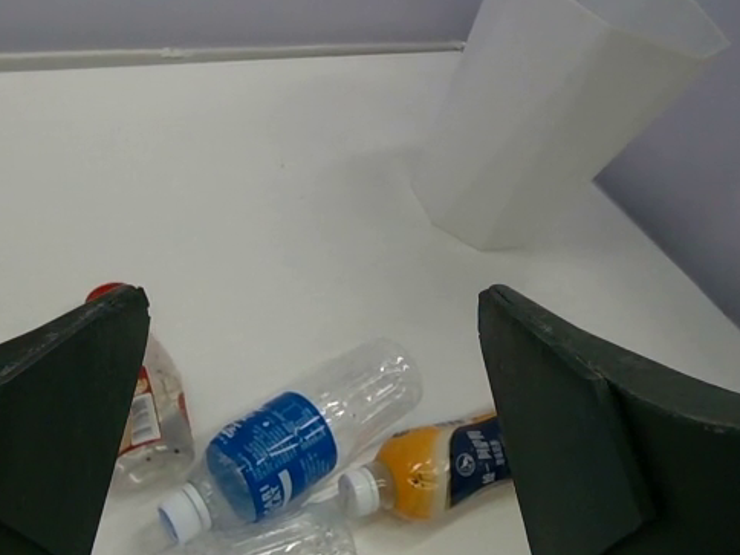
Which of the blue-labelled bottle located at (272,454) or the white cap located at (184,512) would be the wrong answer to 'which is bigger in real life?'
The white cap.

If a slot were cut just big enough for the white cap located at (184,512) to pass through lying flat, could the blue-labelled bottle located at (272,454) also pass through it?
No.

